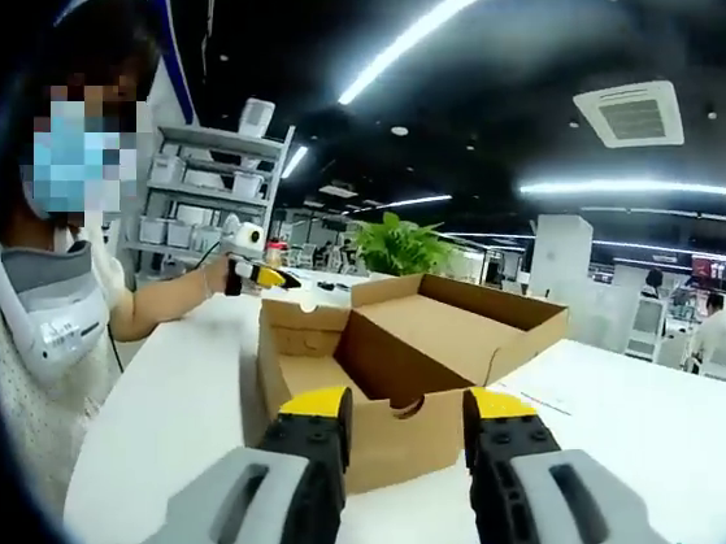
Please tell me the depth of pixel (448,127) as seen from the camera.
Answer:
The camera is 2.92 m from pixel (448,127).
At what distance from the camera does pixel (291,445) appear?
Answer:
The depth is 0.07 m.
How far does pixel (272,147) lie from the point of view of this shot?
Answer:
Estimated at 2.34 m.
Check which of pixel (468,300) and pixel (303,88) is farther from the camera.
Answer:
Pixel (303,88) lies farther out.
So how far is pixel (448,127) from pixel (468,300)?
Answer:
Somewhere around 3.22 m.
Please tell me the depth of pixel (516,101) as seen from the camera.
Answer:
It's roughly 1.98 m from the lens.
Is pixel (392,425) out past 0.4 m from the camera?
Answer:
No
